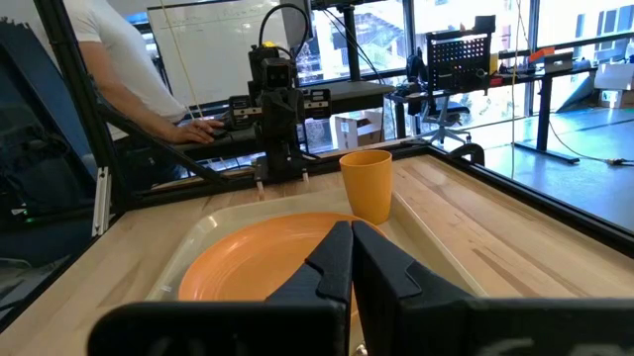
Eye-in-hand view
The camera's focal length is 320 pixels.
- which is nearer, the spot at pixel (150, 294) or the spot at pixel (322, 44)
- the spot at pixel (150, 294)
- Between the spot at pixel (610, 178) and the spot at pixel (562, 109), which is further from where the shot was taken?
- the spot at pixel (562, 109)
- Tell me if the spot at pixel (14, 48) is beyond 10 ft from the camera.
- nope
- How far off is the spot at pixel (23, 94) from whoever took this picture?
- approx. 5.4 ft
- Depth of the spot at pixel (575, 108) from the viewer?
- approx. 13.1 ft
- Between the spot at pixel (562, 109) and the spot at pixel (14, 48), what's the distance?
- approx. 16.9 ft
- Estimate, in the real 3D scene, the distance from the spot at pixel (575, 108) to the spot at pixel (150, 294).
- approx. 16.6 ft
